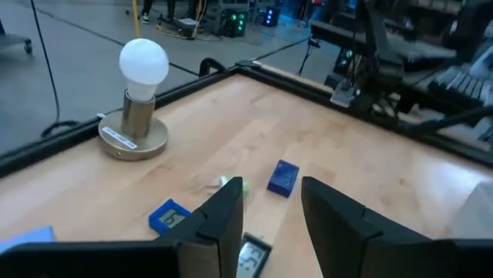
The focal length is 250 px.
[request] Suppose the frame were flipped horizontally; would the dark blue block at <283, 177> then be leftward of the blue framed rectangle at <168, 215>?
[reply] Yes.
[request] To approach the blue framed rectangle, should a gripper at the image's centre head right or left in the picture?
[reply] Left.
